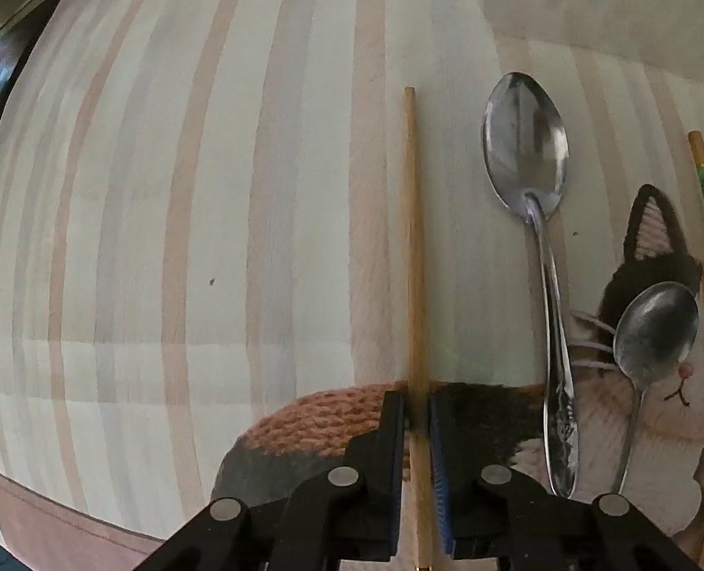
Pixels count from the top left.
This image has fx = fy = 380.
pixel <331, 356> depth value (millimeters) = 129
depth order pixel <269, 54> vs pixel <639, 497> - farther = pixel <269, 54>
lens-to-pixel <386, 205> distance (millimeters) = 133
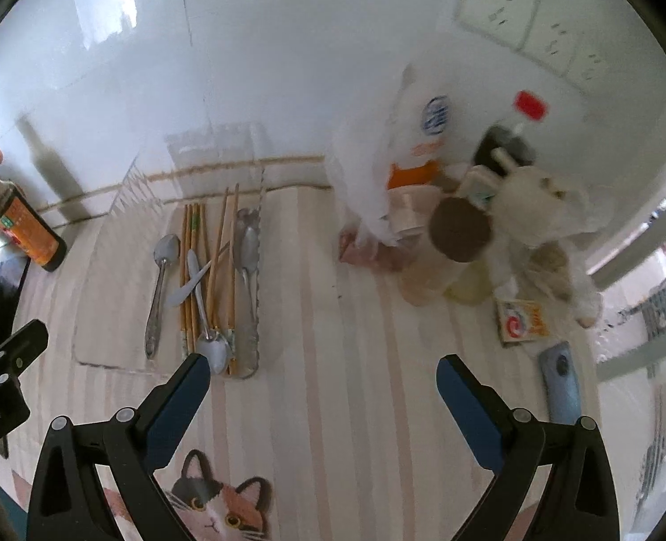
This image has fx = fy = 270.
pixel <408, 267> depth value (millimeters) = 280
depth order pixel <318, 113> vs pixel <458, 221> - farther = pixel <318, 113>
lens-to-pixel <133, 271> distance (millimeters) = 288
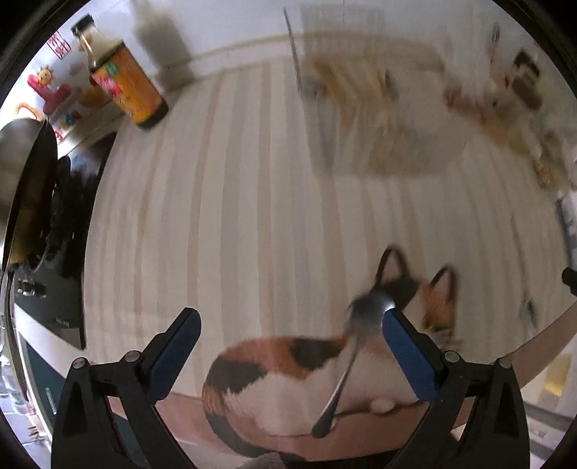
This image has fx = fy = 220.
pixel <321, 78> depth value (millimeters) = 250
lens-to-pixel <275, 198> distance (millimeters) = 215
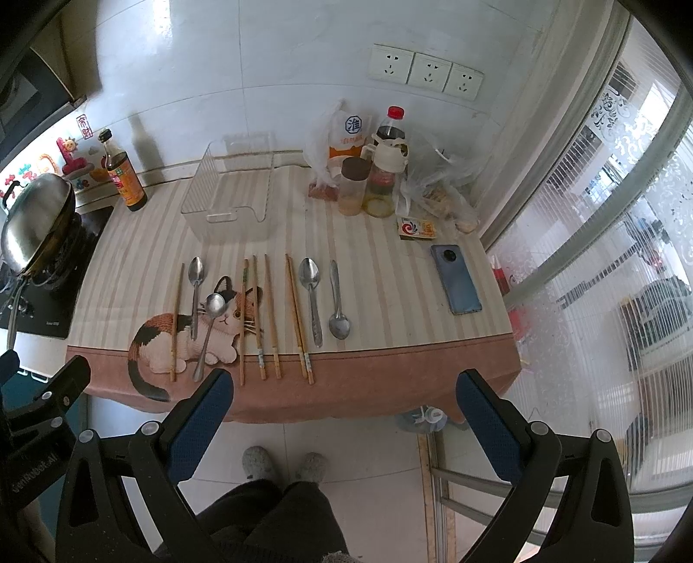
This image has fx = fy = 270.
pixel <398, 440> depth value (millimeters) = 1077
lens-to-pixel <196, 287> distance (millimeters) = 443
